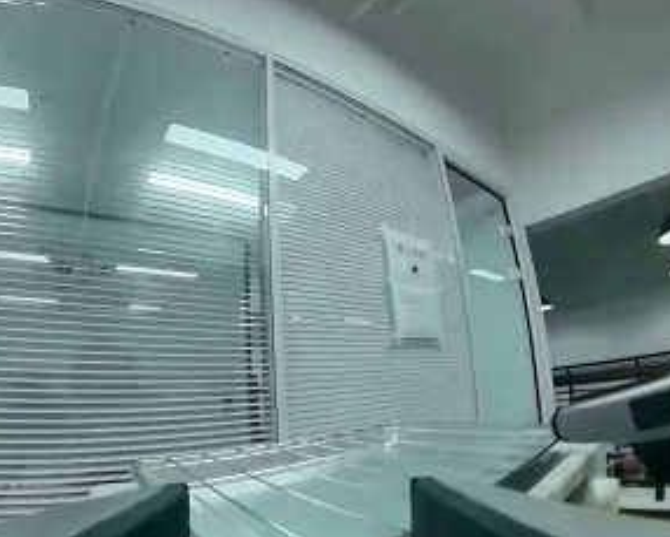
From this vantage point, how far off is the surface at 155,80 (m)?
1.013 metres

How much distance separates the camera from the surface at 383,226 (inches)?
57.9 inches

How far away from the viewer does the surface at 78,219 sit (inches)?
29.8 inches

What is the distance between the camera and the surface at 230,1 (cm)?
137.1 centimetres

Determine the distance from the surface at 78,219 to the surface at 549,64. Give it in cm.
333.3 centimetres

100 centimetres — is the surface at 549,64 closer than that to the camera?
no

